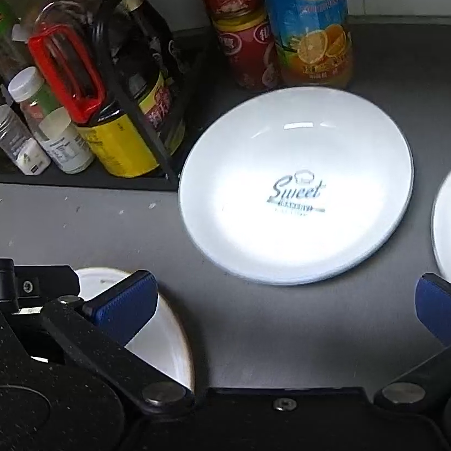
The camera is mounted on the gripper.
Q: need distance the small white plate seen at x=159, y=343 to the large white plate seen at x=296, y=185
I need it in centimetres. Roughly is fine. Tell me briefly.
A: Roughly 18 centimetres in a straight line.
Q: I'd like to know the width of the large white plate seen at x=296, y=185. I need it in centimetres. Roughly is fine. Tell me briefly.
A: About 20 centimetres, judging by the image.
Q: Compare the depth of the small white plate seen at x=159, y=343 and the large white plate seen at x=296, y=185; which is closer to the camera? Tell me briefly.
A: Going with the small white plate.
